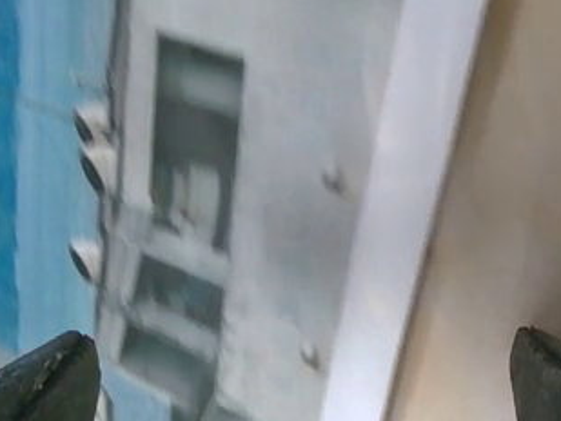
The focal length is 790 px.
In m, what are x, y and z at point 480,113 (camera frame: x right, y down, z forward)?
(0.036, -0.017, 0.138)

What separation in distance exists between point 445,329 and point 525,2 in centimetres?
6.4

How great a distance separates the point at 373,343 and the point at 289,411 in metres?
0.031

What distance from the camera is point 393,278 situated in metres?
0.157

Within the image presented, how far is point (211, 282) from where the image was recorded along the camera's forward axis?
183 mm

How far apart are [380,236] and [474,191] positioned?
2.2cm

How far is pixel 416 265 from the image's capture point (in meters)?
0.154

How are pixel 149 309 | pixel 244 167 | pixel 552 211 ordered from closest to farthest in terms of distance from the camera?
pixel 552 211 → pixel 244 167 → pixel 149 309

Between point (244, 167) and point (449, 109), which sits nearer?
point (449, 109)

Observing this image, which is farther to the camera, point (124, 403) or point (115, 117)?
point (124, 403)

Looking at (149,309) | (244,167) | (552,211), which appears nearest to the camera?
(552,211)

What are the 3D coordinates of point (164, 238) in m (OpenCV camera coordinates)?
(-0.027, 0.007, 0.187)

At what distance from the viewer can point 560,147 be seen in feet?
0.435

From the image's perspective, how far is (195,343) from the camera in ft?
0.629

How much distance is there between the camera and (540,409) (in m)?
0.128

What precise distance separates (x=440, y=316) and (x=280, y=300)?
1.48 inches

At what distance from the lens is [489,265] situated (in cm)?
14.6

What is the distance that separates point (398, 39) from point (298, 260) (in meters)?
0.052

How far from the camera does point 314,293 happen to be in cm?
16.8

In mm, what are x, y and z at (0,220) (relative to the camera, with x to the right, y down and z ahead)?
(-75, 3, 217)

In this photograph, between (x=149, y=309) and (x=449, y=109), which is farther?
(x=149, y=309)

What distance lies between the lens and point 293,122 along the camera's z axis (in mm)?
159
